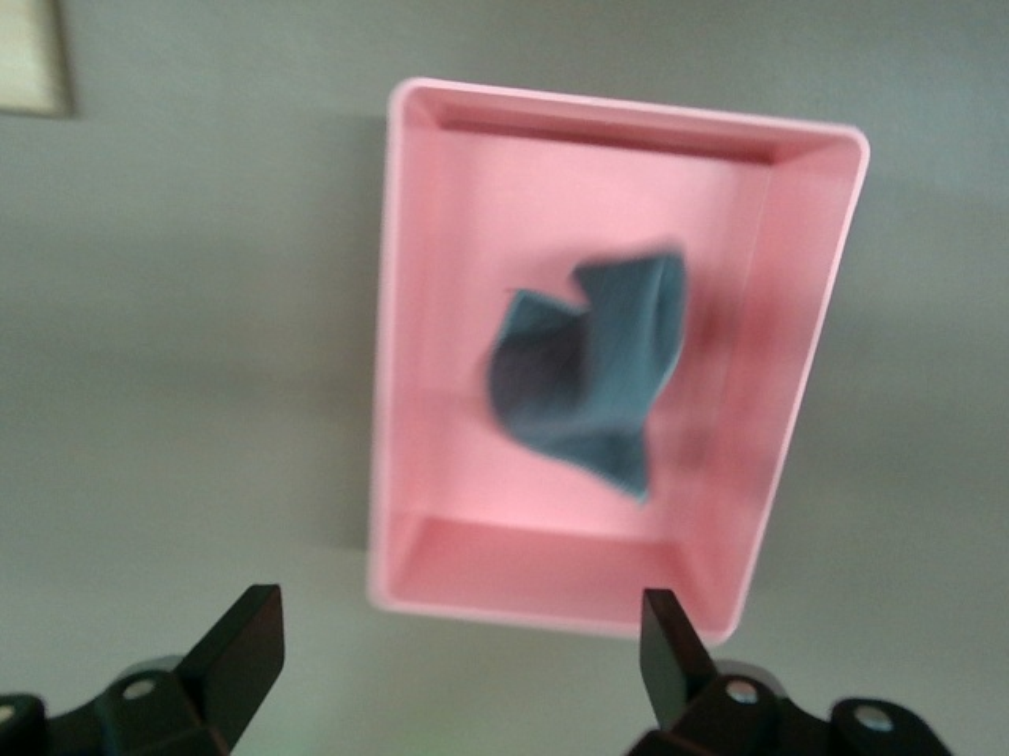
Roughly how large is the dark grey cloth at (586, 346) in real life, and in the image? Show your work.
Actual size ≈ 13.6 cm
Edges: (561, 459), (606, 264)
Size in the image = √((606 − 561)² + (459 − 264)²) = 200 px
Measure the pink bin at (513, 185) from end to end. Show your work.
Actual size ≈ 32.3 cm
Edges: (574, 629), (632, 103)
Size in the image = √((632 − 574)² + (629 − 103)²) = 529 px
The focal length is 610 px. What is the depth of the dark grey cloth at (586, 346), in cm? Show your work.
Distance from the camera = focal length × actual size ÷ size in the image = 610 × 13.6 ÷ 200 = 41.5 cm
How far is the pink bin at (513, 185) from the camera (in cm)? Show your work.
Distance from the camera = focal length × actual size ÷ size in the image = 610 × 32.3 ÷ 529 = 37.2 cm
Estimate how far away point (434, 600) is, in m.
0.408
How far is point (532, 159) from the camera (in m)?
0.407
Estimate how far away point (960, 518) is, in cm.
48.3
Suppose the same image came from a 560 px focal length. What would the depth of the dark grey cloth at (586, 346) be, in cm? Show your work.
Distance from the camera = focal length × actual size ÷ size in the image = 560 × 13.6 ÷ 200 = 38.1 cm
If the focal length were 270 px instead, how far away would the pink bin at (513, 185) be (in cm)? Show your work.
Distance from the camera = focal length × actual size ÷ size in the image = 270 × 32.3 ÷ 529 = 16.5 cm
